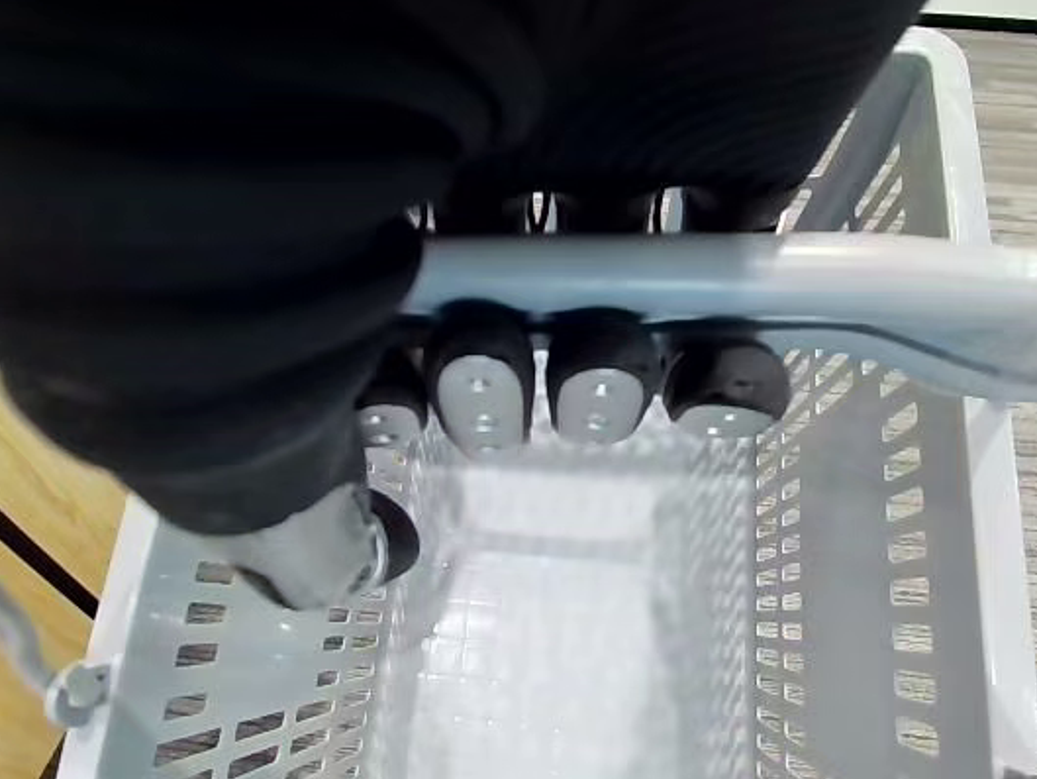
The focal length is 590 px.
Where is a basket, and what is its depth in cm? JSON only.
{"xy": [743, 679], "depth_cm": 33.1}
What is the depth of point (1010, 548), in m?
0.138
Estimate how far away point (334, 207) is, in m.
0.055
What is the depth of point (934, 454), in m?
0.178
